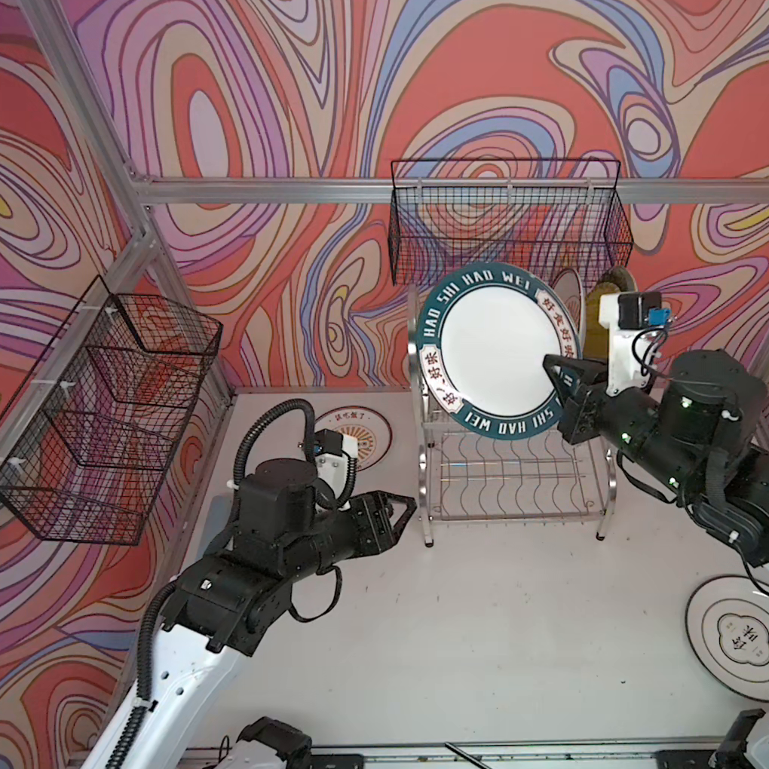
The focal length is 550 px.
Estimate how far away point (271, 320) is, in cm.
113.1
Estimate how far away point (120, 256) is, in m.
0.894
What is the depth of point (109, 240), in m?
0.877
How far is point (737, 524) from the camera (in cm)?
42.4
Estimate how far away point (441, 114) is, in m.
0.854
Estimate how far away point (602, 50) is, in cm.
79.3
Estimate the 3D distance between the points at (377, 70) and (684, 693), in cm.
103.3
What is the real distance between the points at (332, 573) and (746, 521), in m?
0.407
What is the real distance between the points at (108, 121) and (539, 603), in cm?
100.0
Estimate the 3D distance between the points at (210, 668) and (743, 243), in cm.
106.4
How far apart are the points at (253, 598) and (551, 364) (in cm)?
36.5
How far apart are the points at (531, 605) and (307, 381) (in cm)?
70.8
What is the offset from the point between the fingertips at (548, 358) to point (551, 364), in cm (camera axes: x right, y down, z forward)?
0.2, 0.8, -1.0
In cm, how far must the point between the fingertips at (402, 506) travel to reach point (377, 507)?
8.3
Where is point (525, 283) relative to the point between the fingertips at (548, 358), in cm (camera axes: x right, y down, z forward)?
-2.9, -7.2, -3.4
